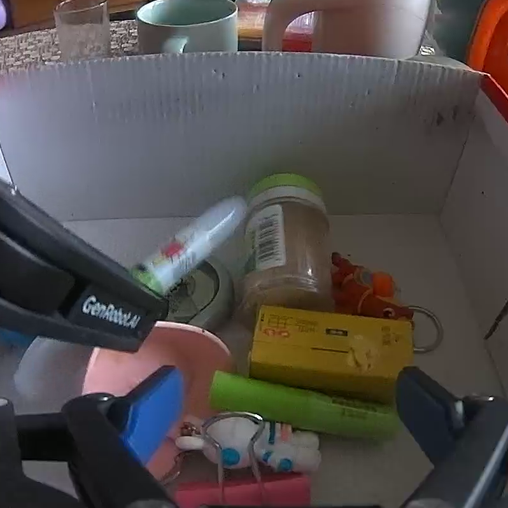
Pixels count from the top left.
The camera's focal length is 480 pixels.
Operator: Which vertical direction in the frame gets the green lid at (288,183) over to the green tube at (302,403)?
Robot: down
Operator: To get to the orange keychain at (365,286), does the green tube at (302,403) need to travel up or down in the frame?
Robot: up
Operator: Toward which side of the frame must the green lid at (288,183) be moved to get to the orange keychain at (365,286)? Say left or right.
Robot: right
